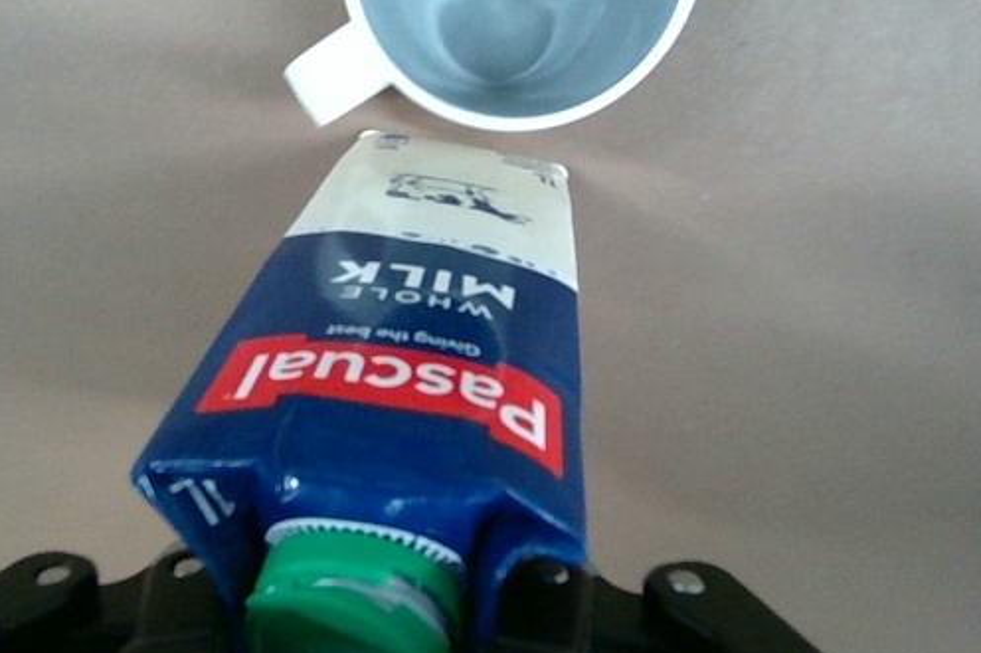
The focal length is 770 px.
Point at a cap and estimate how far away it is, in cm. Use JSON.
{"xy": [355, 614], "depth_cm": 9.6}
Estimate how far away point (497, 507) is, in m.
0.10
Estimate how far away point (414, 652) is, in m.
0.10
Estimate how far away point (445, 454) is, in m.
0.10
